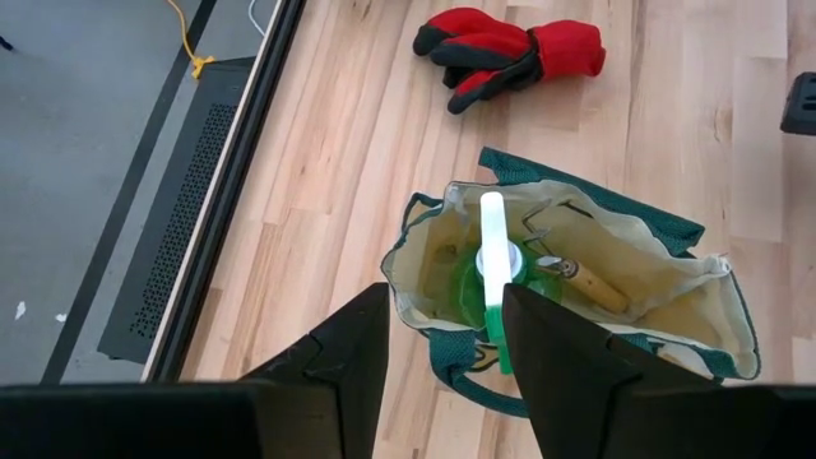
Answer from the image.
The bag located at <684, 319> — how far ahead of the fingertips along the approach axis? Along where the gripper points, the separation between its tips and the bag located at <684, 319> is 11.1 centimeters.
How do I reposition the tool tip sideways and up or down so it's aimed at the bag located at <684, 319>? Getting the TCP in line with the bag located at <684, 319> takes 14.8 centimeters to the right and 7.3 centimeters down.
